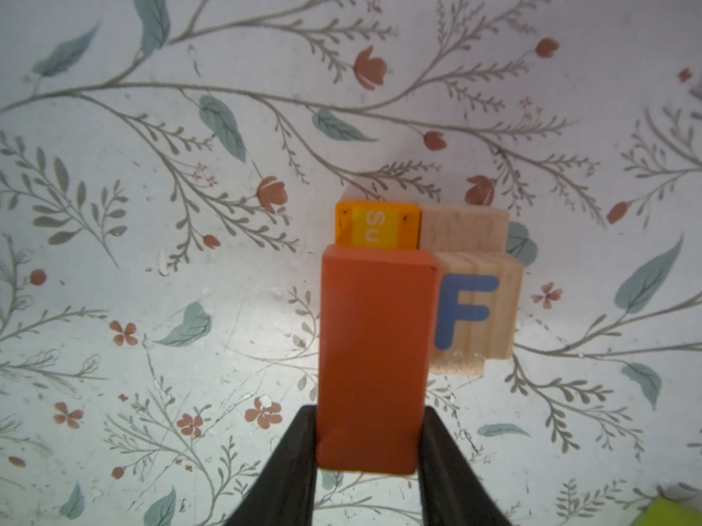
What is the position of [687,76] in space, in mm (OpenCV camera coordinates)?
(113, -59, 91)

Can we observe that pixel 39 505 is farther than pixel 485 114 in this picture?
Yes

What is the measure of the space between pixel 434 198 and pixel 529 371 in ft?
0.276

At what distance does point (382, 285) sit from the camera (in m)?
0.070

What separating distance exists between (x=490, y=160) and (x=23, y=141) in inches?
6.71

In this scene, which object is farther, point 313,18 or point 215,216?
point 215,216

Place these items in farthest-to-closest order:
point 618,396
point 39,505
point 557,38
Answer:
point 39,505
point 618,396
point 557,38

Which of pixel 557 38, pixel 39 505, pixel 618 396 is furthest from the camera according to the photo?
pixel 39 505

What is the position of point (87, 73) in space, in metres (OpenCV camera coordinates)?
(-0.091, -0.061, 0.105)

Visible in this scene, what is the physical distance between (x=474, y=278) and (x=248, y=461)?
13.9 centimetres

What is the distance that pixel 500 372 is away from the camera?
4.99 inches

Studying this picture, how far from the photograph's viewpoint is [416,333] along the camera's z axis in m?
0.072

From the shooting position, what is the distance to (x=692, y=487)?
137mm

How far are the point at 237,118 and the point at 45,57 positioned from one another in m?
0.066

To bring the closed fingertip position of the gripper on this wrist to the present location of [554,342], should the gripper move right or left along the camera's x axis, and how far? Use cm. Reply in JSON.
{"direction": "right", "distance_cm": 8.2}

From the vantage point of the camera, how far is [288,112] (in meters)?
0.104

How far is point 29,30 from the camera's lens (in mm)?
103

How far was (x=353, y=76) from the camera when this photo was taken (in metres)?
0.099

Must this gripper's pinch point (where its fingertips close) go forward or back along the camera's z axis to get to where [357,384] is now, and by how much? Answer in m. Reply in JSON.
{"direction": "back", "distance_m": 0.018}

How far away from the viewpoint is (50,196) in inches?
4.68

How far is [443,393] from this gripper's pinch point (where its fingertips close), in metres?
0.053

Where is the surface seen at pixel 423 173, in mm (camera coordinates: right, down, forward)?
(27, -31, 106)

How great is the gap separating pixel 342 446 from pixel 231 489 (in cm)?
11.2

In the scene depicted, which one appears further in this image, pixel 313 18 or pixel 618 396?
pixel 618 396

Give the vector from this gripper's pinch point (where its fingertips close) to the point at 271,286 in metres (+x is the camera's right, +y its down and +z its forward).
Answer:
(-0.037, -0.040, 0.028)

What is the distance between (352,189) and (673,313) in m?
0.140

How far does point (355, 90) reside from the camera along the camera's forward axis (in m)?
0.100
